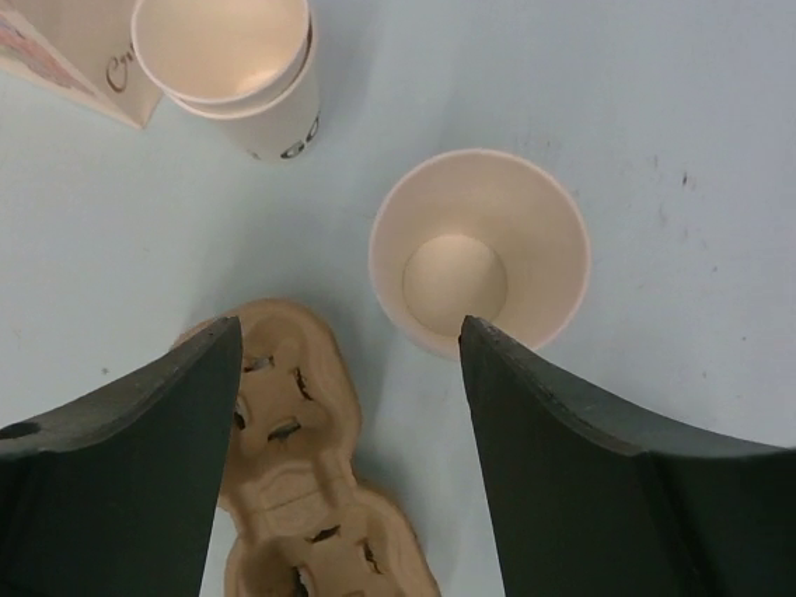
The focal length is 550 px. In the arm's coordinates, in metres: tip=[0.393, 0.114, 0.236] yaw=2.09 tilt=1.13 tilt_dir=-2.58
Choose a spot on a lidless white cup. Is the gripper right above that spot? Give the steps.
Lidless white cup: pixel (222, 16)
Spot straight below the gripper: (381, 369)
Error right in the image ~ -0.079 m
Error up in the image ~ 0.184 m
Image right, in the arm's axes = (cos(yaw), sin(yaw)) = (cos(2.09), sin(2.09)) = (-0.496, 0.868)
Image up, in the arm's axes = (-sin(yaw), cos(yaw)) = (-0.868, -0.496)
Move = error right * image right + error up * image up = -0.079 * (-0.496, 0.868) + 0.184 * (-0.868, -0.496) = (-0.121, -0.160) m
Target = tip + move = (0.393, 0.114) + (-0.121, -0.160) = (0.272, -0.046) m
Length of the move = sqrt((-0.121)**2 + (-0.160)**2) = 0.201 m
Lined up (within 0.02 m)? 0.201 >= 0.02, so no
